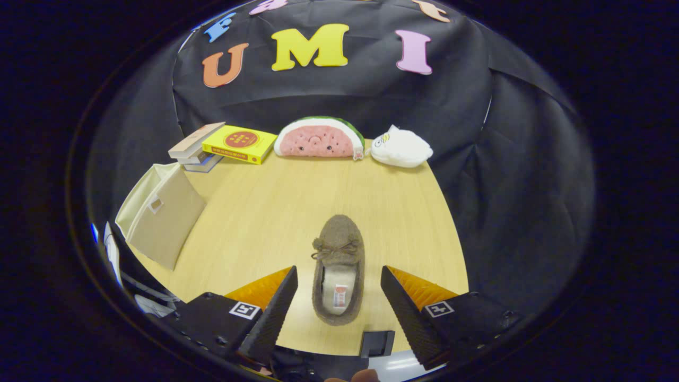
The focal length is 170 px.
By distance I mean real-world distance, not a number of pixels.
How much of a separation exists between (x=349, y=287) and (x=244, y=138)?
0.667 meters

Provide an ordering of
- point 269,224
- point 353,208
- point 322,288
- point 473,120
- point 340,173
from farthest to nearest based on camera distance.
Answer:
point 473,120 > point 340,173 > point 353,208 > point 269,224 > point 322,288

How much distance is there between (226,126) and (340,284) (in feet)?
2.665

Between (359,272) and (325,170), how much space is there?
37.0 cm

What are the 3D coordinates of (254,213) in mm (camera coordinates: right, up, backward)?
(-228, -56, -388)

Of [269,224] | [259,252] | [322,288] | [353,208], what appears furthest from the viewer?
[353,208]

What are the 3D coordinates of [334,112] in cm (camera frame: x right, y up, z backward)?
(-4.8, 44.1, -72.0)

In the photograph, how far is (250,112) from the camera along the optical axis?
0.704 meters

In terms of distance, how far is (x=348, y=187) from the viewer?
0.468 meters

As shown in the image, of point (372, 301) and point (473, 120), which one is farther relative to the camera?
point (473, 120)

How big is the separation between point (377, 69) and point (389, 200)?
64.8cm

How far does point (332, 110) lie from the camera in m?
0.711

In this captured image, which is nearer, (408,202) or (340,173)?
(408,202)

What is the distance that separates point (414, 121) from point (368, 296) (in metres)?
0.829

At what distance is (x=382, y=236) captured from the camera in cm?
35.4

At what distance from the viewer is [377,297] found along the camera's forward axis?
251 millimetres

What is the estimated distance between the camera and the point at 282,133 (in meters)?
0.515

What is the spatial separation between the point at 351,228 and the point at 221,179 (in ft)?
1.609

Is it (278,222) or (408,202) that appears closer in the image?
(278,222)

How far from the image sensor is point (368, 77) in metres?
0.572

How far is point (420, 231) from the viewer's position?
0.363 m

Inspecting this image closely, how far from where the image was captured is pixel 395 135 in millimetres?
493

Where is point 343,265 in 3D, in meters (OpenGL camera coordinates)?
(-0.002, -0.129, -0.247)
